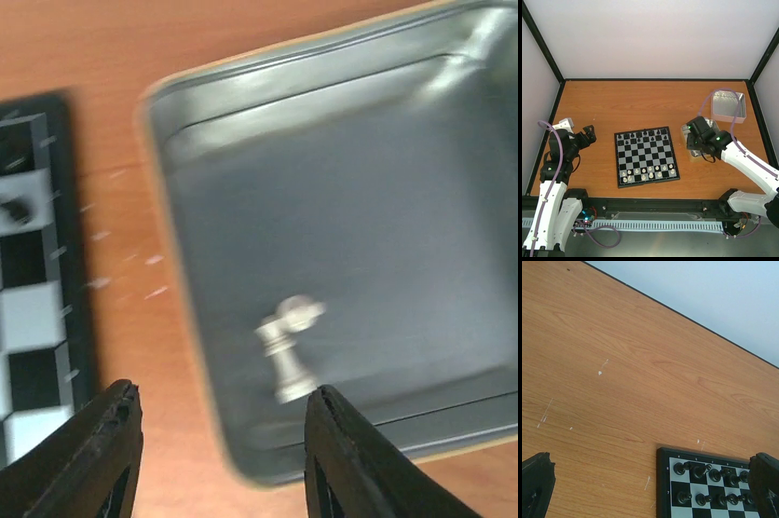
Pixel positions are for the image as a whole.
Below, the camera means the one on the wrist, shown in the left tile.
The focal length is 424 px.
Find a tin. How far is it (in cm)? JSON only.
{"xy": [395, 196], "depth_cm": 22.5}
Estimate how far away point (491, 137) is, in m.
0.22
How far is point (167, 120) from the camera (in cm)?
21.9
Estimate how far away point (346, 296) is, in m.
0.22
